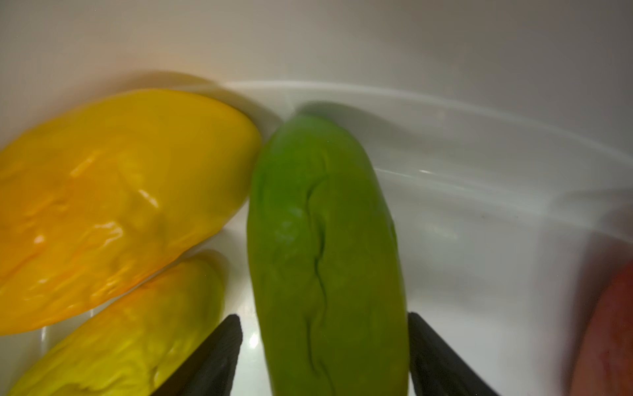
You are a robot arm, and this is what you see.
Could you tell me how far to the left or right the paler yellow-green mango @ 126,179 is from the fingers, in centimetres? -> Left by 5.7 cm.
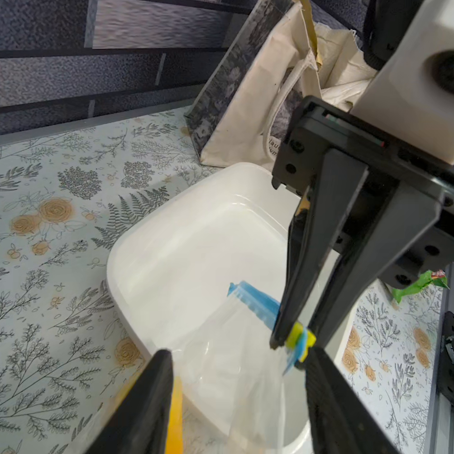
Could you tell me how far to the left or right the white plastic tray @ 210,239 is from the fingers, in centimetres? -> Left by 3.9 cm.
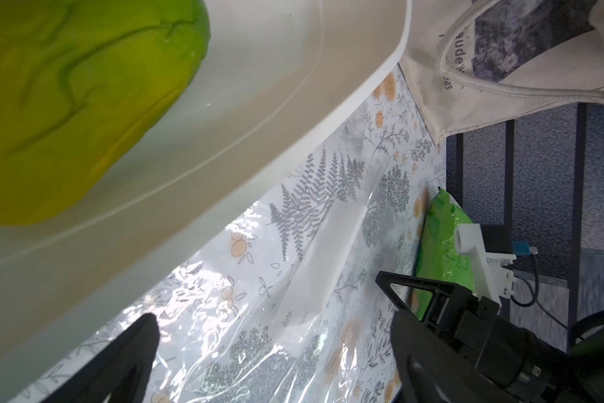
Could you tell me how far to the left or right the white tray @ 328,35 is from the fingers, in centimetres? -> Right by 4.8 cm.
